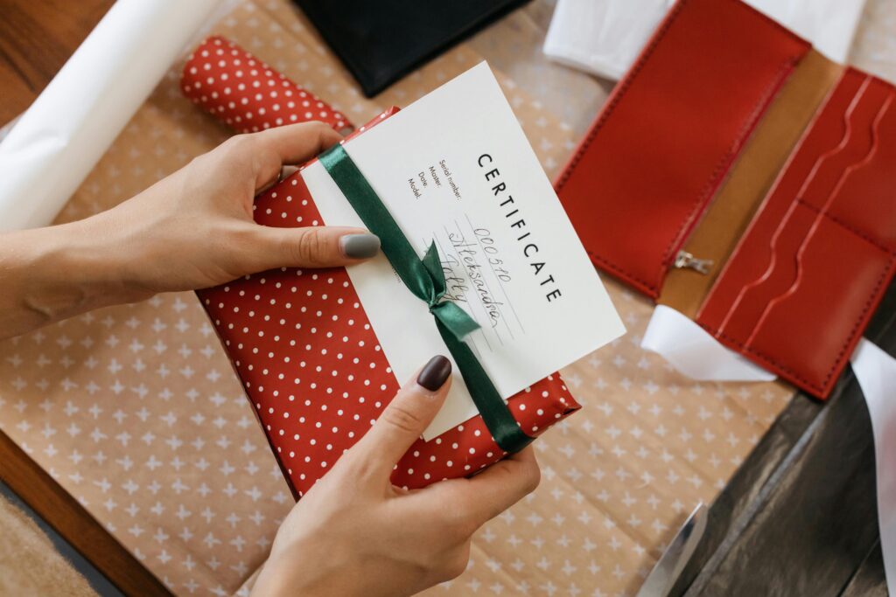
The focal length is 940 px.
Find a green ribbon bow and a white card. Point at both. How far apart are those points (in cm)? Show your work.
Green ribbon bow: at (426, 292), depth ~ 41.9 cm
White card: at (477, 243), depth ~ 41.9 cm
Offset in the image plane ~ 3.1 cm
Depth offset = 41.9 - 41.9 = 0.0 cm
Total distance = sqrt(offset in the image plane**2 + depth offset**2) = sqrt(3.1**2 + 0.0**2) = 3.1 cm
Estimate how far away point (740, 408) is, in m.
0.602
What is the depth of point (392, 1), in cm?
61.4
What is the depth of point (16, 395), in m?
0.558
